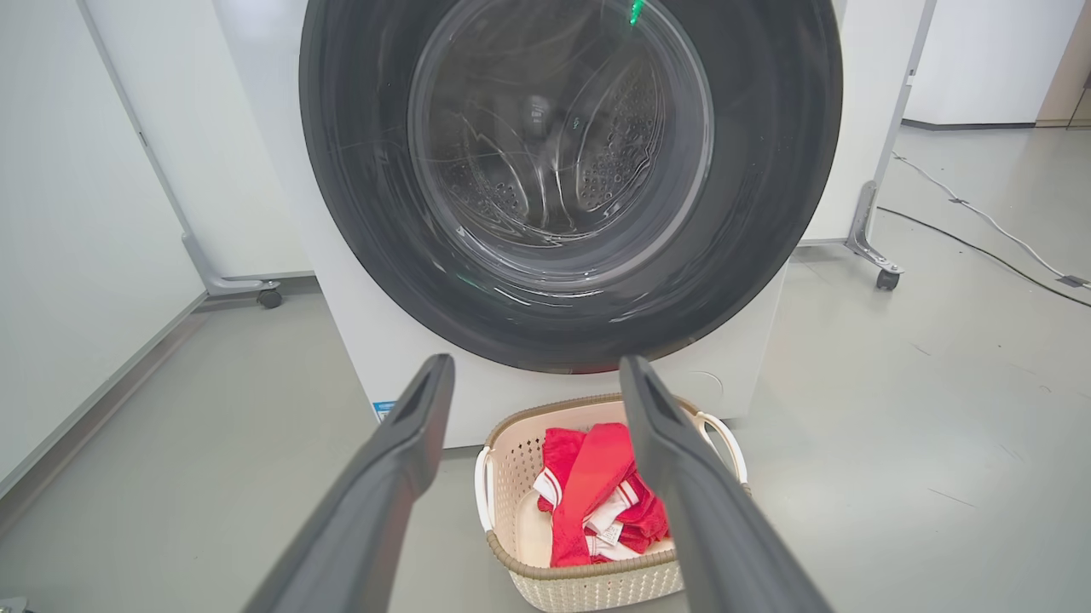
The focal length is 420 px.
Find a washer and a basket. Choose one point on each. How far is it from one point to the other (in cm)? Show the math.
Washer: pixel (551, 156), depth: about 47.5 cm
Basket: pixel (600, 586), depth: about 38.1 cm
Offset across the image: about 43.0 cm
Depth offset = 47.5 - 38.1 = 9.4 cm
Total distance = sqrt(offset across the image^2 + depth offset^2) = sqrt(43.0^2 + 9.4^2) = 44.0 cm
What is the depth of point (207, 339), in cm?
100.3
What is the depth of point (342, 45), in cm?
34.8
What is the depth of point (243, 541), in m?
0.563
